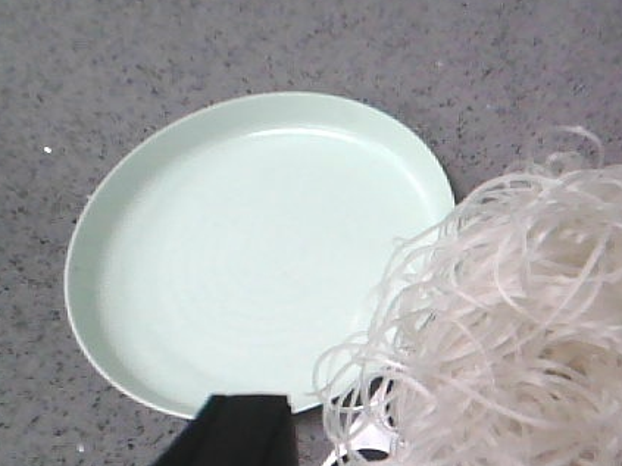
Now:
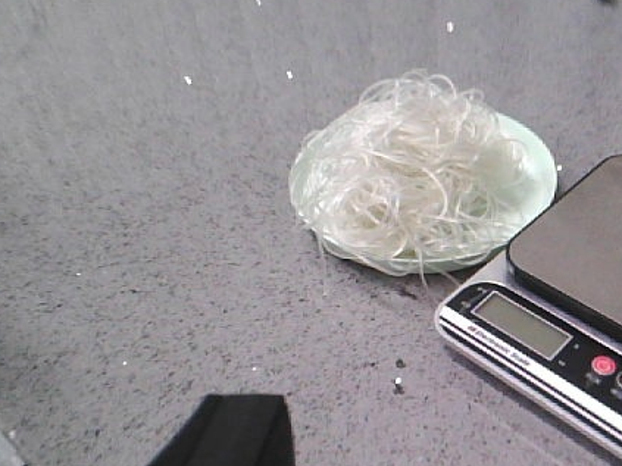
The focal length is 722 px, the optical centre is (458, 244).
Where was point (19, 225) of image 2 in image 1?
out of view
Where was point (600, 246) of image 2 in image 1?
hidden
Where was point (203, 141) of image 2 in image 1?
out of view
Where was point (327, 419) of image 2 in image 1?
out of view
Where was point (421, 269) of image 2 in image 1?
hidden
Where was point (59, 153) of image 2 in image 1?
out of view
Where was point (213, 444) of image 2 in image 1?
on the gripper
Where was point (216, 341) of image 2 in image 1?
out of view
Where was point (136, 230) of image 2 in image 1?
out of view
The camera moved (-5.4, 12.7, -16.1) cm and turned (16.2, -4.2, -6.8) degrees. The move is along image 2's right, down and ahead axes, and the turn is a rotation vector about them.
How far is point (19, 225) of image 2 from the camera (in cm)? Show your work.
Same point in image 1: out of view, so can't triangulate
Depth ≈ 49.8 cm
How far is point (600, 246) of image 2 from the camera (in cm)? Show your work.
Same point in image 1: hidden, so can't triangulate
Depth ≈ 43.1 cm
